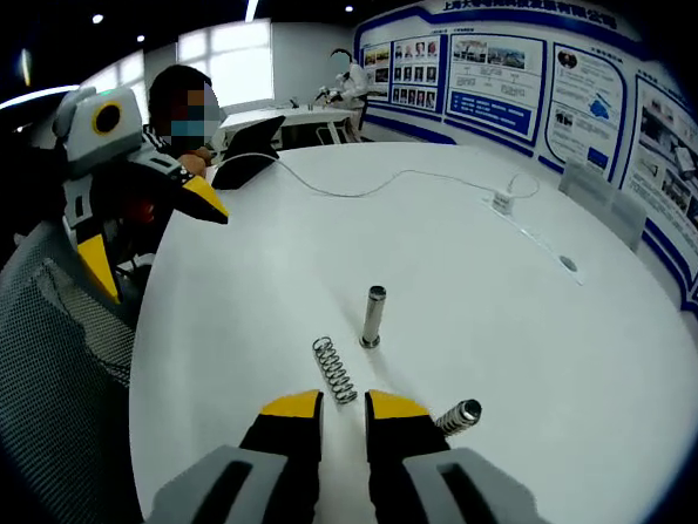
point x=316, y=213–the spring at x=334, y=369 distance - 0.242m
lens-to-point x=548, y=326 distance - 0.202m
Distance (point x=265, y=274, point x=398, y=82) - 3.684m
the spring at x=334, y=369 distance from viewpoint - 0.170m
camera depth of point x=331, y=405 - 0.151m
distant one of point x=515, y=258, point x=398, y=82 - Point x=398, y=82
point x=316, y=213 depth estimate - 0.356m
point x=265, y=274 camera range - 0.252m
